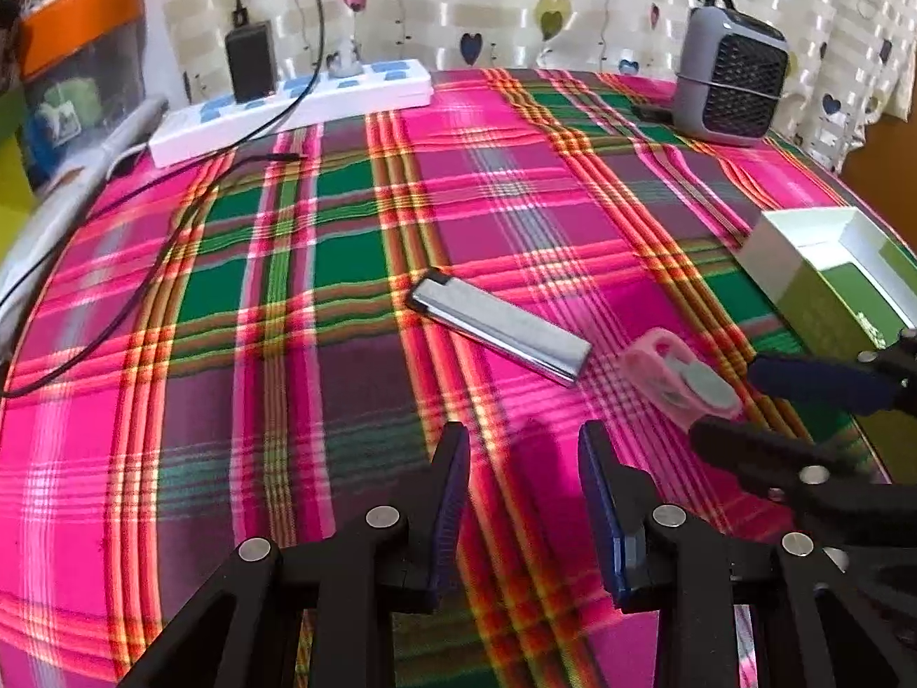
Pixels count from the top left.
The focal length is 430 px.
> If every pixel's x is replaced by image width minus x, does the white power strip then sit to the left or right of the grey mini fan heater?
right
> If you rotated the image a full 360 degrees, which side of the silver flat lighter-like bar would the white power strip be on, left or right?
left
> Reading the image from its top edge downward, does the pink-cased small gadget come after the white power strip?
yes
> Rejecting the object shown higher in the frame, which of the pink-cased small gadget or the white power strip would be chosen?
the pink-cased small gadget
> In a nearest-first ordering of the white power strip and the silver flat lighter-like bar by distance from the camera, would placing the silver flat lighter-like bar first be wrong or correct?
correct
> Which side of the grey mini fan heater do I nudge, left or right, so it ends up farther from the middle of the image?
left
